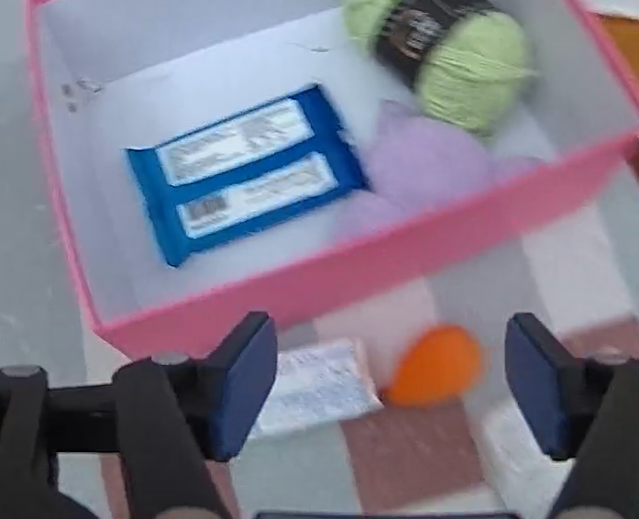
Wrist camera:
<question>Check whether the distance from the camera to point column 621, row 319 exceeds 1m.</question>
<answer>nope</answer>
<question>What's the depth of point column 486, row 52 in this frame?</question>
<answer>0.360m</answer>
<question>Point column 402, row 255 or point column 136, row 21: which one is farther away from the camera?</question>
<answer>point column 136, row 21</answer>
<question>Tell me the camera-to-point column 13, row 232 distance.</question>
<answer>0.410m</answer>
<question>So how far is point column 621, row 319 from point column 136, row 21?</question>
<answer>0.349m</answer>
